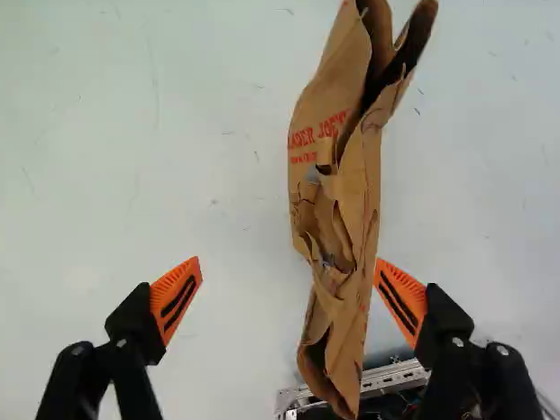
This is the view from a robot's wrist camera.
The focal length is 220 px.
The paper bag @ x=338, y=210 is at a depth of 7 in.
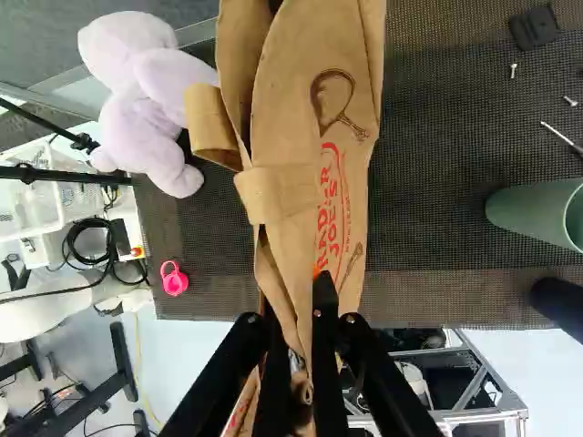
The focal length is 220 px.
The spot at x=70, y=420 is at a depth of 46 in.
